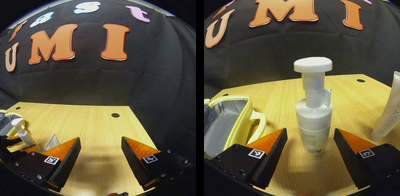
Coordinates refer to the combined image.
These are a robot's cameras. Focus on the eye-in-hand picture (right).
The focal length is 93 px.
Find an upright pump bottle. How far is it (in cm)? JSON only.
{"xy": [313, 114], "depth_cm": 9.8}
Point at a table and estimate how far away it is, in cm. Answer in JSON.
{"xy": [351, 102], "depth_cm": 31.4}
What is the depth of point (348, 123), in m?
0.23
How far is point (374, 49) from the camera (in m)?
0.54
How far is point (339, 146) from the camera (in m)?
0.11
